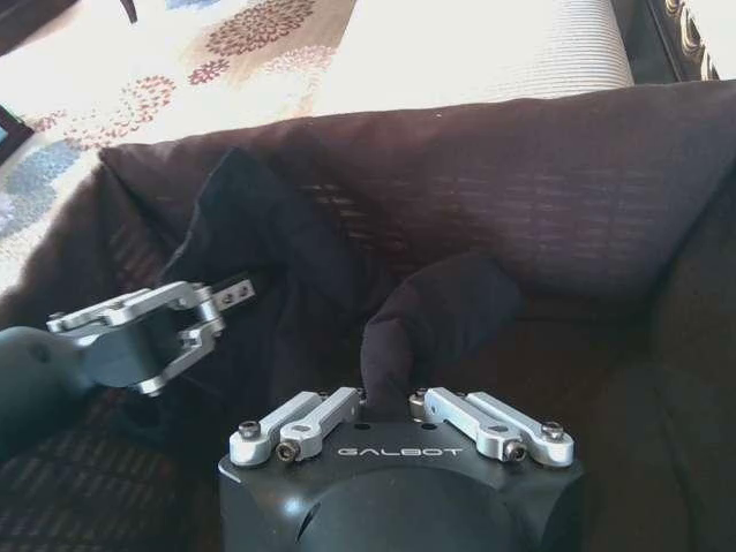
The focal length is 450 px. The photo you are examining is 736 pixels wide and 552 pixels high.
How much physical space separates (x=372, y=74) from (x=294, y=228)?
56.2cm

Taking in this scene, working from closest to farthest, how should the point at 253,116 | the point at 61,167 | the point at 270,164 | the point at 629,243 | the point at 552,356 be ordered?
the point at 629,243 → the point at 270,164 → the point at 552,356 → the point at 253,116 → the point at 61,167

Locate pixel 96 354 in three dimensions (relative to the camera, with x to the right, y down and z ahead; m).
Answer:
(-0.124, 0.036, 0.204)

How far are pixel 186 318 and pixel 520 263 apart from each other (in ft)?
0.685

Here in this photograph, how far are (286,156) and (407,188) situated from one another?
8.1cm

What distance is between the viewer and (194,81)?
204.3 cm

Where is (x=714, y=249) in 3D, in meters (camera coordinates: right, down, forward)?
(0.181, -0.014, 0.236)

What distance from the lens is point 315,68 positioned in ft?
5.934

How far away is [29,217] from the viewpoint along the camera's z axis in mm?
1717

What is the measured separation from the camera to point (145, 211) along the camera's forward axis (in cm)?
34.2

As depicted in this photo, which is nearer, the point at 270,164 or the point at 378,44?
the point at 270,164

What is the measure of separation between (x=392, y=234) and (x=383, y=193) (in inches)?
1.39

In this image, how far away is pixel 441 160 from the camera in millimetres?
262

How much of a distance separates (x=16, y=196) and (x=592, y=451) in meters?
2.267

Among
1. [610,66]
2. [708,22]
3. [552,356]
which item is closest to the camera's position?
[552,356]

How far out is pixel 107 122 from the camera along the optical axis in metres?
2.027

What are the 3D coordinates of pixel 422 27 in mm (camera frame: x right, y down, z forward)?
(98, -444, 808)

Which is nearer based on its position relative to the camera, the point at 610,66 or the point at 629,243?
the point at 629,243

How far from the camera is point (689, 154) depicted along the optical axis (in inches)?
8.61

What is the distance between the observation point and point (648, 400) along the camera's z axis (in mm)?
301

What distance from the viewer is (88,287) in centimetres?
31.2

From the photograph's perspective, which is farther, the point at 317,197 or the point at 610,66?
the point at 610,66

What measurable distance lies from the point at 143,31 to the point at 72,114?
0.805m
